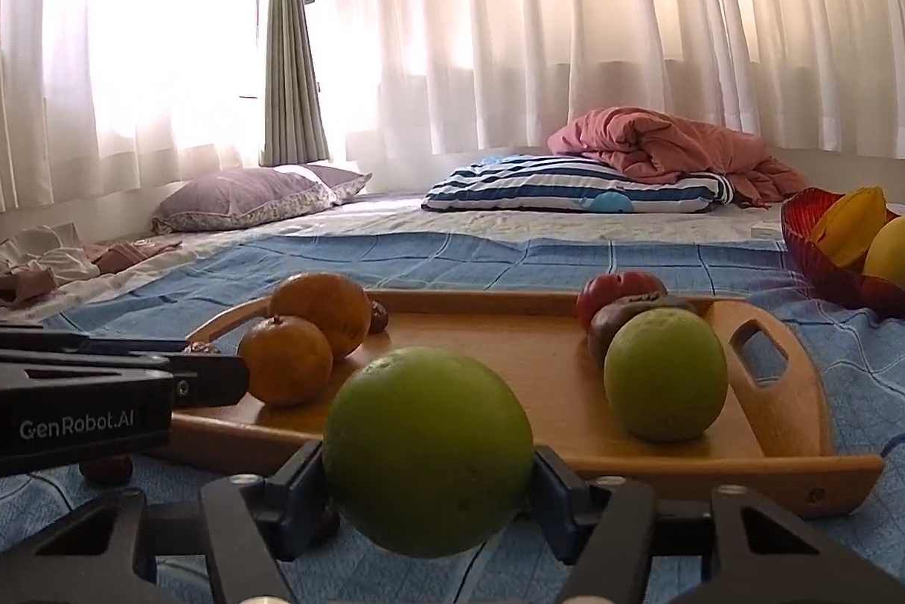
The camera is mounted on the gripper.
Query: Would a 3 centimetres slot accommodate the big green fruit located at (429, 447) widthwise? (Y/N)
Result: N
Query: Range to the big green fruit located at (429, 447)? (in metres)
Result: Approx. 0.110 metres
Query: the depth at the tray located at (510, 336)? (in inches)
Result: Approx. 15.6 inches
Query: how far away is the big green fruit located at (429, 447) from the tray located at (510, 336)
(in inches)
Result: Approx. 11.5 inches
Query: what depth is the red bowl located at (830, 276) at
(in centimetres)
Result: Approx. 42.7 centimetres
